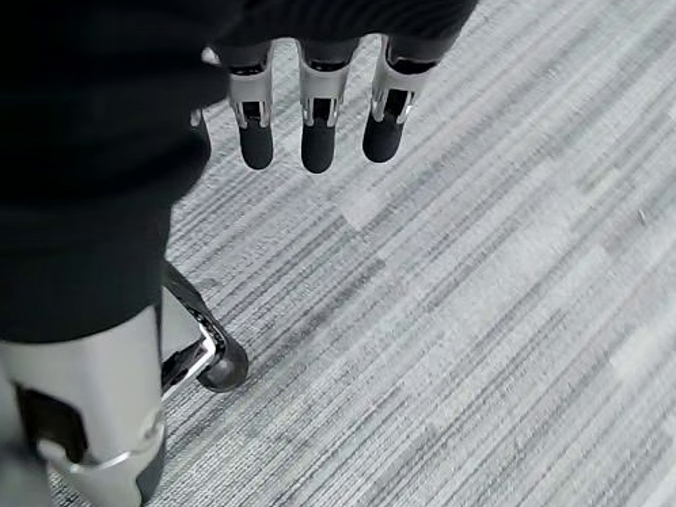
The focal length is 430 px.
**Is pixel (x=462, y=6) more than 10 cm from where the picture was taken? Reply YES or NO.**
NO

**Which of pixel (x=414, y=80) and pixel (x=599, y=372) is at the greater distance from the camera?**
pixel (x=599, y=372)

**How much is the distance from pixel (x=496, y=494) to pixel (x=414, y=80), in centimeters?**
roughly 55.2 cm

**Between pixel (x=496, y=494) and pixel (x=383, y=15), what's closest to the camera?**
pixel (x=383, y=15)

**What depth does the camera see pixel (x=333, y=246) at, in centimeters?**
roughly 52.4 cm

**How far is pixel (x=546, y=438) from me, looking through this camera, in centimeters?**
roughly 55.1 cm

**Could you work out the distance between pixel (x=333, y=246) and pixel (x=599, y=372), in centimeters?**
roughly 37.5 cm

